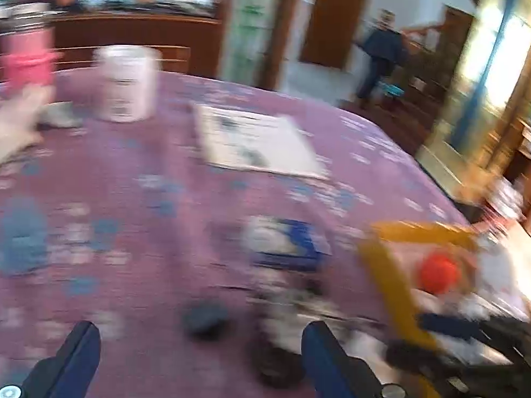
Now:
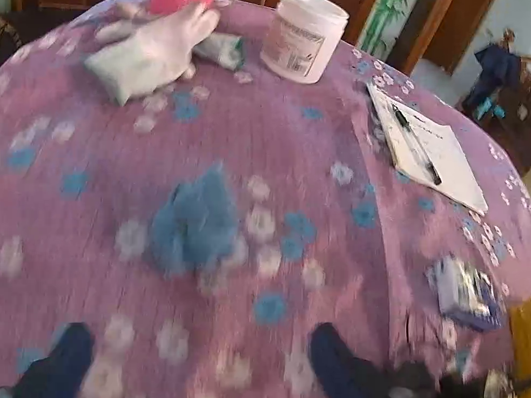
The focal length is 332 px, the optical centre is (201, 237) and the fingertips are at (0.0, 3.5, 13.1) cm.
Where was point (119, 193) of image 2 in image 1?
out of view
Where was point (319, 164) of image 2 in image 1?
[130, 180]
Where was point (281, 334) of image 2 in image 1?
[92, 301]
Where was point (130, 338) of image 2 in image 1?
out of view
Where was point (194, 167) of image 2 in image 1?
[31, 206]
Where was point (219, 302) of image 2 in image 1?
[43, 288]
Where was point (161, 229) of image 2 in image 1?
[7, 250]
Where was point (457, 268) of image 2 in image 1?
[259, 222]
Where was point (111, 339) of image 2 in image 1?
out of view
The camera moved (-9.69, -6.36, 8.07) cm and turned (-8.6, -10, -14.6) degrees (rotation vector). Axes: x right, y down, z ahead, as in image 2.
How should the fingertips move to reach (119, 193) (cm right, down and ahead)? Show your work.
Same point in image 1: out of view, so can't triangulate
Depth by eye ≈ 22.2 cm
Right of the camera = (x - centre x) * depth / focal length = (119 - 201) * 22.2 / 332 = -5.5 cm
Down from the camera = (y - centre y) * depth / focal length = (193 - 237) * 22.2 / 332 = -2.9 cm
From the fingertips = (right, down, depth) - fingertips = (-5.5, -2.9, 22.2) - (0.0, 3.5, 13.1) = (-5.5, -6.4, 9.1) cm
Would the fingertips close on that exact spot? no
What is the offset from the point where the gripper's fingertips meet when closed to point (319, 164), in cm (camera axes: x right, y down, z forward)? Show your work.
Same point in image 1: (130, 180)
Lens distortion: too large to triangulate
Depth by eye ≈ 28.4 cm
Right of the camera ≈ 10.8 cm
Down from the camera ≈ -6.6 cm
From the fingertips = (right, down, depth) - fingertips = (10.8, -6.6, 28.4) - (0.0, 3.5, 13.1) = (10.8, -10.1, 15.3) cm
Would the fingertips close on that exact spot? no
